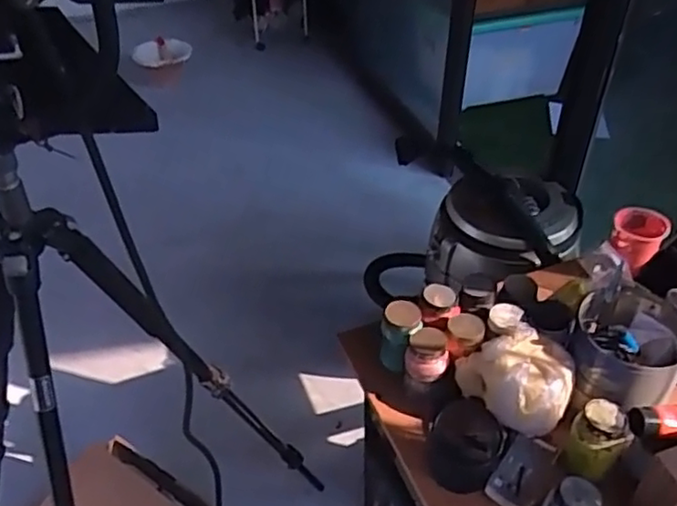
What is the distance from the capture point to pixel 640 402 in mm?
840

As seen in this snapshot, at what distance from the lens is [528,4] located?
2.446 metres

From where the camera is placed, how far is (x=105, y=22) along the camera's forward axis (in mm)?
563

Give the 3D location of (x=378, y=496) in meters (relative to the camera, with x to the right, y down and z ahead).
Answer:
(0.087, 0.532, 1.420)

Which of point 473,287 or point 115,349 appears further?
point 115,349

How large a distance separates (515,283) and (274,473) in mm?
733

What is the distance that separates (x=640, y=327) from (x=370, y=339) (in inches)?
15.67

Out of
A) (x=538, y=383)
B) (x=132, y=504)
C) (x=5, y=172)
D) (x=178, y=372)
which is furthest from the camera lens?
(x=178, y=372)

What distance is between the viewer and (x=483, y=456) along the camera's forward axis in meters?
0.897

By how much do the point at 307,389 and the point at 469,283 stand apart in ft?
2.360

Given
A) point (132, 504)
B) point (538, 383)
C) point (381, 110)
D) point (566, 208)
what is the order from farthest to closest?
1. point (381, 110)
2. point (566, 208)
3. point (132, 504)
4. point (538, 383)

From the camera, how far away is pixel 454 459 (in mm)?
874

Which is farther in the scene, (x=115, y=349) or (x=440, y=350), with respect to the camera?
(x=115, y=349)

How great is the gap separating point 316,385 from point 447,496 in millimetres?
797

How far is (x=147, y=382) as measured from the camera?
1.634m

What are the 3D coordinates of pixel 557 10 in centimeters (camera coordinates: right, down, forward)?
(83.8, -93.1, 247.5)

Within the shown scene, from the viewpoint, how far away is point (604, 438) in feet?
2.651

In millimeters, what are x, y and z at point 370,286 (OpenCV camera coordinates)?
(83, 86, 1654)

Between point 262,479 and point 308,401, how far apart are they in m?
0.248

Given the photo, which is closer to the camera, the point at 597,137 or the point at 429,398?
the point at 429,398

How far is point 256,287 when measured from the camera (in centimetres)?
195.5

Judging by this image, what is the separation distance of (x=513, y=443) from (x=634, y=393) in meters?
0.181

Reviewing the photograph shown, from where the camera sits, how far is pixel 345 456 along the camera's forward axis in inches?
59.60
